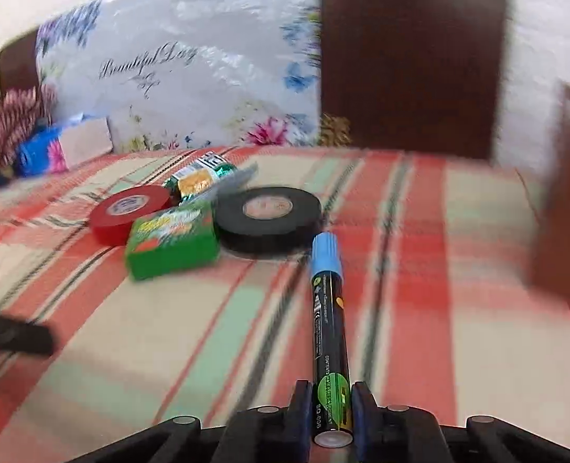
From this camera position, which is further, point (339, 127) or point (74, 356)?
point (339, 127)

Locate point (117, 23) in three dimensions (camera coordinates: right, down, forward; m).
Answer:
(-0.248, -0.308, 0.468)

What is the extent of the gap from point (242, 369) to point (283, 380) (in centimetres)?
2.1

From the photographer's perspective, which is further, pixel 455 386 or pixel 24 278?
pixel 24 278

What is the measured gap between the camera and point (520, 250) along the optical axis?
0.24 metres

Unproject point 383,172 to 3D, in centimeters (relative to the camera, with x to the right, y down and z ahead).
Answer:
(9.2, -5.8, 36.2)

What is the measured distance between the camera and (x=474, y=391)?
0.481 ft

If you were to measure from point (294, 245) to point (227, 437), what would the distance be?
0.19 meters

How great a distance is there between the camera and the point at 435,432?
74 millimetres

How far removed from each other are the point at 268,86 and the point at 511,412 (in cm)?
42.9

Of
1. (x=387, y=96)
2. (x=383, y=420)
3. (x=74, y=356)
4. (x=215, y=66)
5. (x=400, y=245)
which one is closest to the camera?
(x=383, y=420)

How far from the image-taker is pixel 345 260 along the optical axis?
24.6 cm

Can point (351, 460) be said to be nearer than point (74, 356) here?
Yes

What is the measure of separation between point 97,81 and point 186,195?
0.36 meters

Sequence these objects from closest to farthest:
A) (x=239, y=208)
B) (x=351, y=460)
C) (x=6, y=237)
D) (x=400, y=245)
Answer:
(x=351, y=460) → (x=400, y=245) → (x=239, y=208) → (x=6, y=237)

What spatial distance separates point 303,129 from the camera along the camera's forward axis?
0.47 m

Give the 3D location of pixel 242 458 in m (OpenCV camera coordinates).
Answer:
(-0.009, 0.043, 0.066)

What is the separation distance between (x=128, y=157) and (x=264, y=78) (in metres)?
0.21

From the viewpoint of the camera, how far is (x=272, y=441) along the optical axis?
78mm

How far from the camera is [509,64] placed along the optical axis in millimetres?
371

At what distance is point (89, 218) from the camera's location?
29.9 centimetres

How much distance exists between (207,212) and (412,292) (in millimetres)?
147

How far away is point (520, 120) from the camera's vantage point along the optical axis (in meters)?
0.40
